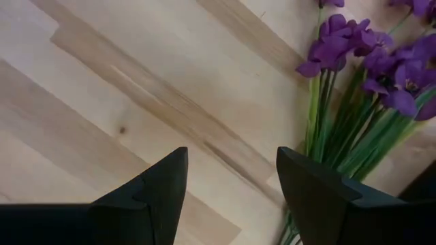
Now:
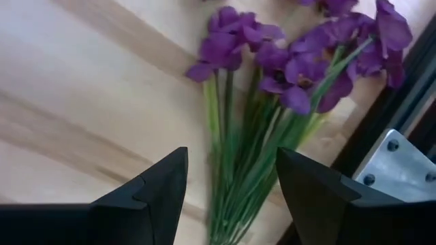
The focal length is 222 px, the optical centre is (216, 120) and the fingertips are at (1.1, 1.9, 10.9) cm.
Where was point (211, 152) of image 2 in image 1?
[304, 140]
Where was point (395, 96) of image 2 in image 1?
out of view
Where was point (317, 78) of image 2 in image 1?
[425, 84]
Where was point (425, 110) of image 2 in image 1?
out of view
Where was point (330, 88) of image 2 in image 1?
[433, 97]
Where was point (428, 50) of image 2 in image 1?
out of view
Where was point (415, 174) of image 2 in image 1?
out of view
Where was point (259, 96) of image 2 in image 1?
[357, 97]
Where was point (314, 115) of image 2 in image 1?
[411, 121]
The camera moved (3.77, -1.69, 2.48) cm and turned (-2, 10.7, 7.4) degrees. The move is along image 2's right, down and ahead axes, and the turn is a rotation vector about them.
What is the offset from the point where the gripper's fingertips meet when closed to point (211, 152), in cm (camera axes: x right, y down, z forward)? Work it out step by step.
Match in image 1: (304, 140)
Lens distortion: small
Corrected for the turn = (304, 140) rotated by (2, -10.7, -7.4) degrees = (260, 123)
Shift in x = 260 - 211 = 49 px
Pixels from centre = 260 - 216 = 44 px
Depth = (focal length * move right - pixels from centre * move ahead) / shift = (222 * 3.77 - 44 * 2.48) / 49 = (836.94 - 109.12) / 49 = 727.82 / 49 = 14.9 cm
Right of the camera = (x - centre x) * depth / focal length = (211 - 216) * 14.9 / 222 = -0.3 cm
Down from the camera = (y - centre y) * depth / focal length = (152 - 120) * 14.9 / 222 = 2.1 cm
Offset = (right, down, depth) - fingertips = (-0.3, 2.1, 14.9) - (1.1, 1.9, 10.9) = (-1.4, 0.2, 4.0) cm
If I closed now, would that point be between the fingertips? no
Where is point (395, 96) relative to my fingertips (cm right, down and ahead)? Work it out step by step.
Match in image 1: out of view, so can't triangulate
Depth by eye ≈ 17.0 cm
Right of the camera ≈ 13.9 cm
Down from the camera ≈ -1.8 cm
Offset = (right, down, depth) - fingertips = (13.9, -1.8, 17.0) - (1.1, 1.9, 10.9) = (12.8, -3.7, 6.1) cm
If I closed now, would that point be between the fingertips? no
